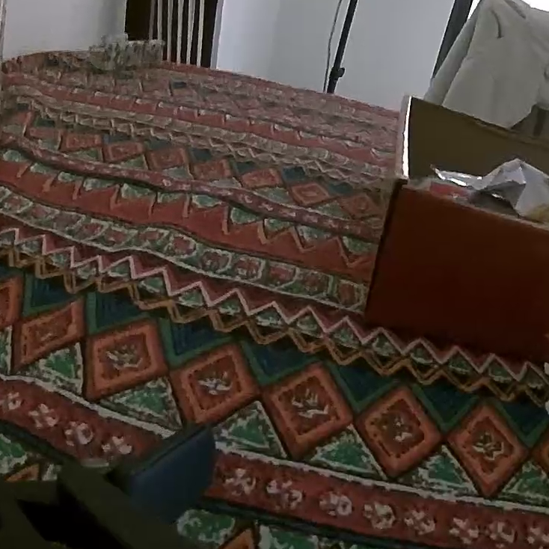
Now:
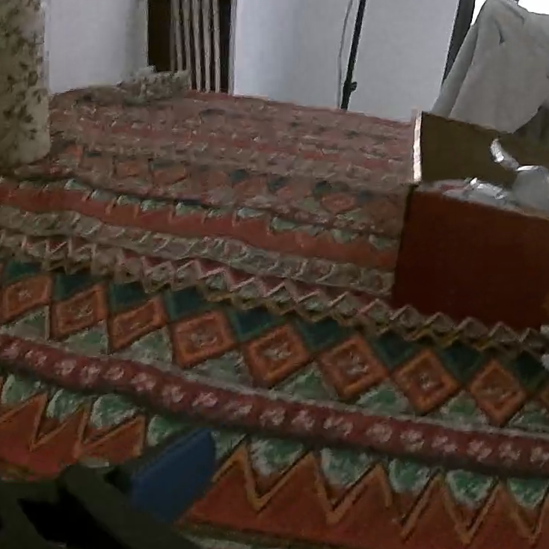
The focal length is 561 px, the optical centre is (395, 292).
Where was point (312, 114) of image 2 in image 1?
[292, 95]
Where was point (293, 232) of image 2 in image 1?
[253, 226]
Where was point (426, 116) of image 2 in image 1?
[417, 103]
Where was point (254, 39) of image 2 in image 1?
[242, 16]
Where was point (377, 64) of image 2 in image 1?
[367, 52]
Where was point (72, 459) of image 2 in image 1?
out of view
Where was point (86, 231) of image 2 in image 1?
[14, 210]
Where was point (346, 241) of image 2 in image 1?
[315, 241]
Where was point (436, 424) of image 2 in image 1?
[411, 492]
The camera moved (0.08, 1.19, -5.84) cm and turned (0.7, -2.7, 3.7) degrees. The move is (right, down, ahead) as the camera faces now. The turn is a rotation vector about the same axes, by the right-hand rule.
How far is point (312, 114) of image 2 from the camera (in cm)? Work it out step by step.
Same point in image 1: (292, 95)
Lens distortion: too large to triangulate
Estimated depth ≈ 69.7 cm
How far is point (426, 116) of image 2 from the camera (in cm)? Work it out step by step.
Same point in image 1: (417, 103)
Lens distortion: too large to triangulate
Estimated depth ≈ 48.5 cm
